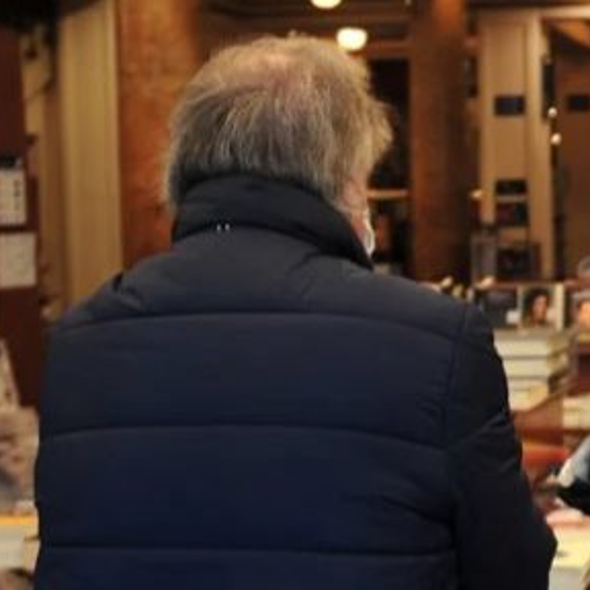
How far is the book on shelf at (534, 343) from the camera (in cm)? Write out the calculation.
Opposite edges: (495, 344), (574, 341)
Real span ≈ 17.3 cm
Span in pixels = √((574 − 495)² + (344 − 341)²) = 79 px
Focal length ≈ 2140 px
Distance from the camera = focal length × real span ÷ span in pixels = 2140 × 17.3 ÷ 79 = 468.6 cm
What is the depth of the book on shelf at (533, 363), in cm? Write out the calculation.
Opposite edges: (503, 367), (572, 363)
Real span ≈ 15.1 cm
Span in pixels = √((572 − 503)² + (367 − 363)²) = 69 px
Distance from the camera = focal length × real span ÷ span in pixels = 2140 × 15.1 ÷ 69 = 468.3 cm
